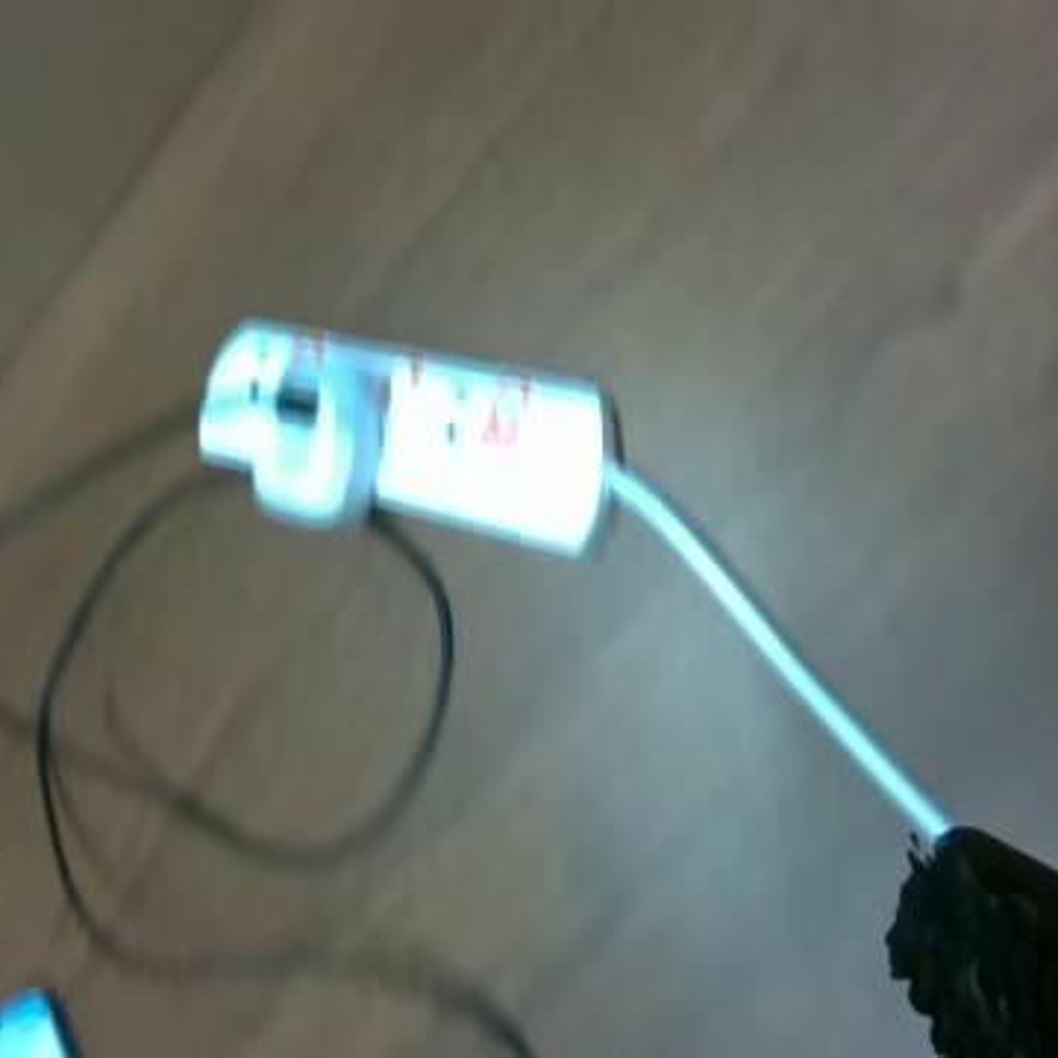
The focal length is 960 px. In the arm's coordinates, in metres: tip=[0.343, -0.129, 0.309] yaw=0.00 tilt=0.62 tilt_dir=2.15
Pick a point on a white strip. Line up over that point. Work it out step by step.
White strip: at (633, 489)
Spot straight below the gripper: (750, 668)
Gap right in the picture ≈ -0.046 m
Gap up in the picture ≈ 0.074 m
Picture right, in the arm's axes = (cos(yaw), sin(yaw)) = (cos(0.00), sin(0.00)) = (1.000, 0.000)
Picture up, in the arm's axes = (-sin(yaw), cos(yaw)) = (0.000, 1.000)
Move = gap right * picture right + gap up * picture up = -0.046 * (1.000, 0.000) + 0.074 * (0.000, 1.000) = (-0.046, 0.074) m
Goal = tip + move = (0.343, -0.129) + (-0.046, 0.074) = (0.297, -0.055) m
Length of the move = sqrt((-0.046)^2 + 0.074^2) = 0.087 m
Lined up to begin with (within 0.02 m)? 0.087 >= 0.02, so no
